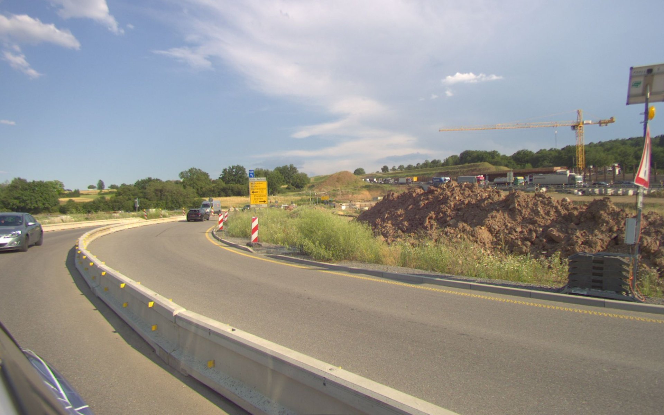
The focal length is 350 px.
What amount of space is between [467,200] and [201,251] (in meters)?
11.7

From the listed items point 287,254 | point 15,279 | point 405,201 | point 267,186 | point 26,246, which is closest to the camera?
point 15,279

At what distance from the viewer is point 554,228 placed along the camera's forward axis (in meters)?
11.0

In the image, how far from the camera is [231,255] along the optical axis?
1230 centimetres

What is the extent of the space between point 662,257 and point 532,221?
3.76 meters

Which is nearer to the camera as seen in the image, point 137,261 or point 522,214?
point 137,261

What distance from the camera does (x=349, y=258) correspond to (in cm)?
999

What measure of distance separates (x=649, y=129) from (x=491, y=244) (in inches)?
263

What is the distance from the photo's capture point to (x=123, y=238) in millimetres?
20152

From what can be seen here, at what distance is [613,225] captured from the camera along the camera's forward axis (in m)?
9.81

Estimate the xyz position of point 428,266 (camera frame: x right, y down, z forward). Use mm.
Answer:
(2788, 1596, 9495)

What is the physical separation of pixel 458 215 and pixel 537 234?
4348 millimetres

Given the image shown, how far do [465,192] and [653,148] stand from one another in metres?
10.8

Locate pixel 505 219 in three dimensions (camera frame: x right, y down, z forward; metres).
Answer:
(6.51, 0.47, 12.56)

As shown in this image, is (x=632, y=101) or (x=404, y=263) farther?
(x=404, y=263)

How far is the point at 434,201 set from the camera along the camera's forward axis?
18.6m

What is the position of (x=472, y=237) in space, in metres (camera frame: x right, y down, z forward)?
(5.01, 1.05, 11.85)

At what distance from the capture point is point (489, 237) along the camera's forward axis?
39.3ft

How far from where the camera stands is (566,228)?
10.8m

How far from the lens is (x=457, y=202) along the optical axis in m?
15.9

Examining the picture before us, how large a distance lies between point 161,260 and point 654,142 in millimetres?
11848

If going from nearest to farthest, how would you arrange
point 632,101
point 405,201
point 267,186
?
point 632,101 → point 405,201 → point 267,186

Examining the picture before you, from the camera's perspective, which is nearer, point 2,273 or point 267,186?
point 2,273
